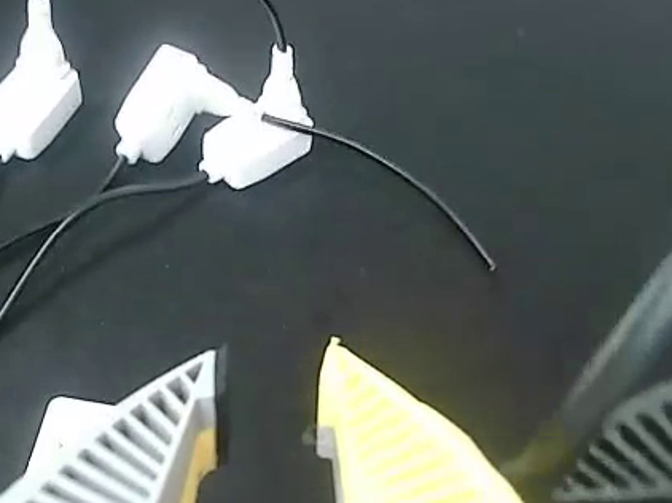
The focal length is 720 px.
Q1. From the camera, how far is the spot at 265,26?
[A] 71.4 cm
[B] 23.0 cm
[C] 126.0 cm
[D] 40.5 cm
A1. [D] 40.5 cm

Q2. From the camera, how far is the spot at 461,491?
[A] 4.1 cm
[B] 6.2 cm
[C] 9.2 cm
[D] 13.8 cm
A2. [C] 9.2 cm

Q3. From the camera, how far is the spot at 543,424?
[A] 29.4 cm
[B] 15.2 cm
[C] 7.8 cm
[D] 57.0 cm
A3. [A] 29.4 cm

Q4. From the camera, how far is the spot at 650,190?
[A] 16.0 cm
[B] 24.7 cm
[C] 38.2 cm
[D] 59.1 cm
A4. [C] 38.2 cm

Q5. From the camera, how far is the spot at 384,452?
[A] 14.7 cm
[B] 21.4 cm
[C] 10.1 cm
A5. [C] 10.1 cm

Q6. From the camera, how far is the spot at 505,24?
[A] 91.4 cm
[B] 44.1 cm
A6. [B] 44.1 cm

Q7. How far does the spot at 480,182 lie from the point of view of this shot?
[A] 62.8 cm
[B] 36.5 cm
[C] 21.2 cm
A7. [B] 36.5 cm

